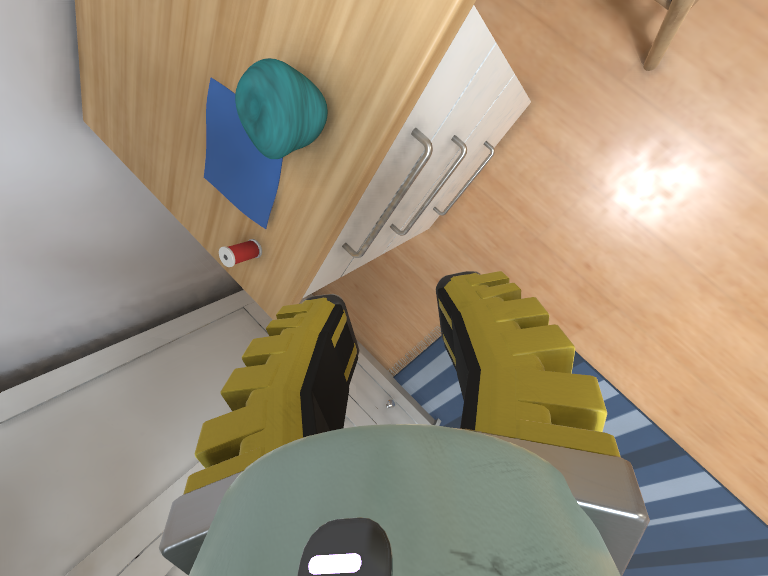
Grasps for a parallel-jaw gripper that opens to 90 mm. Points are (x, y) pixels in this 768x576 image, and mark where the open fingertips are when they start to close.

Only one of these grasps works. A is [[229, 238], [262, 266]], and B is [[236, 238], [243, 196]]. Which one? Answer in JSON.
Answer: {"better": "A", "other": "finger_hits_object"}

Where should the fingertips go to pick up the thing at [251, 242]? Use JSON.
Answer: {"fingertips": [[239, 234], [252, 267]]}

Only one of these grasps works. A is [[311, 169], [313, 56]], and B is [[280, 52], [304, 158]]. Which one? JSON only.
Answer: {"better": "B", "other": "slips"}

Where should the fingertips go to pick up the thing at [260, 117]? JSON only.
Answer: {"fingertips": [[283, 54], [285, 163]]}

